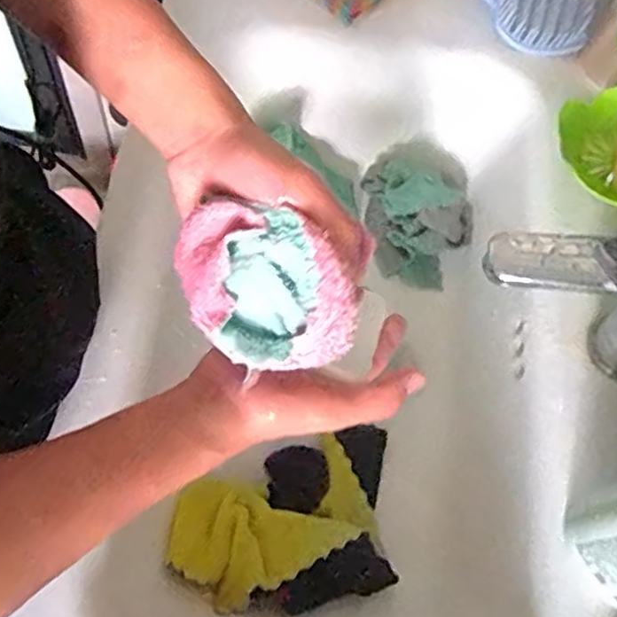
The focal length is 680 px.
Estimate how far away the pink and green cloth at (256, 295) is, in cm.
35.9
